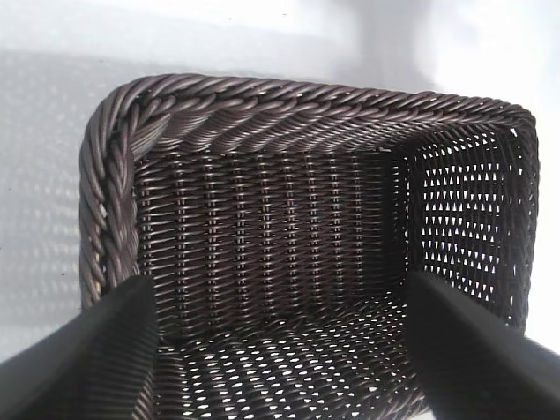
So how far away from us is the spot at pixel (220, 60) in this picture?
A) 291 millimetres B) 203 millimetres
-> A
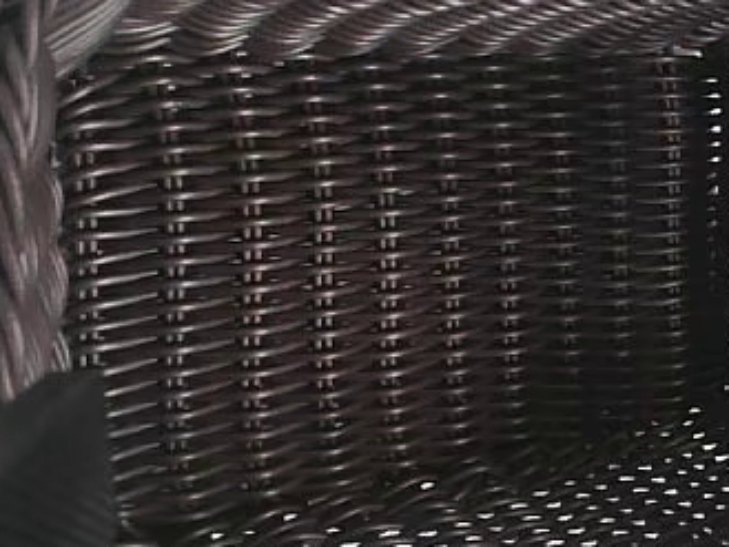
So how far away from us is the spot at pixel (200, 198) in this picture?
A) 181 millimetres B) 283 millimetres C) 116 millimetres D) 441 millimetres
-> B
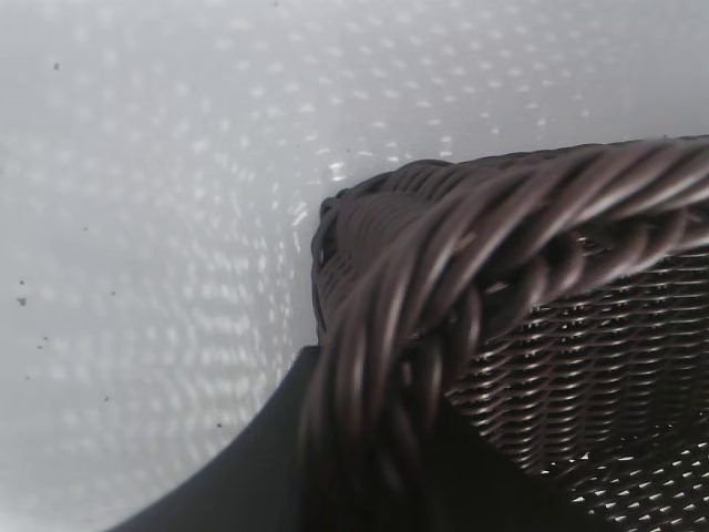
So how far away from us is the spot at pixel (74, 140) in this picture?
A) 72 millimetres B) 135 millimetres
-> B
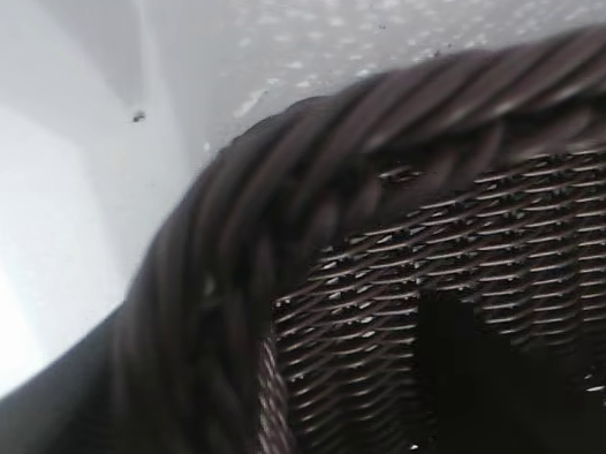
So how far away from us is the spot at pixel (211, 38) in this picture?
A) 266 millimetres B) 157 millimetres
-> B
